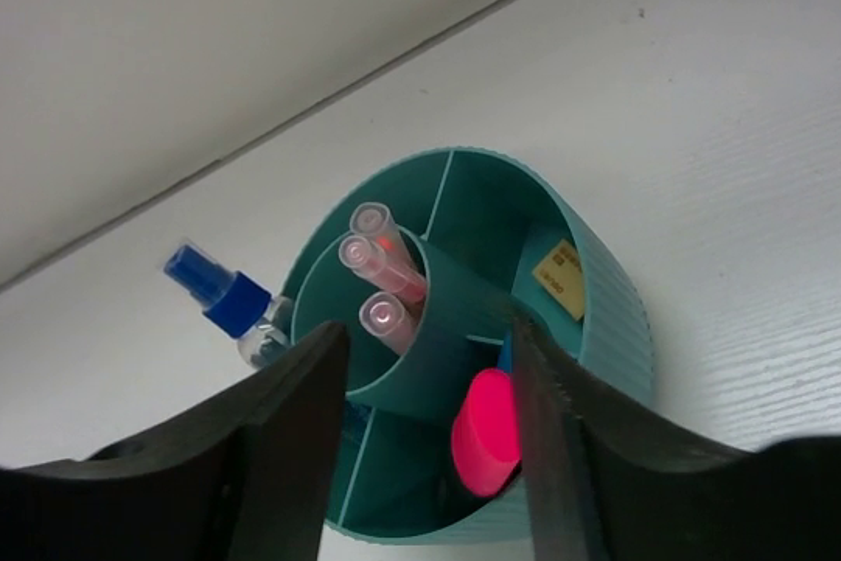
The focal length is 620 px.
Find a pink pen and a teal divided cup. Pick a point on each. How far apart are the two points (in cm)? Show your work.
Pink pen: pixel (383, 317), depth ≈ 18.2 cm
Teal divided cup: pixel (481, 218), depth ≈ 26.6 cm
Offset across the image ≈ 4.7 cm
Depth offset = 26.6 - 18.2 = 8.4 cm
Straight-line distance = √(offset across the image² + depth offset²) = √(4.7² + 8.4²) = 9.6 cm
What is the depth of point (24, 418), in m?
0.573
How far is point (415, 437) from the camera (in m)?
0.234
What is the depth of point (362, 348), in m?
0.233
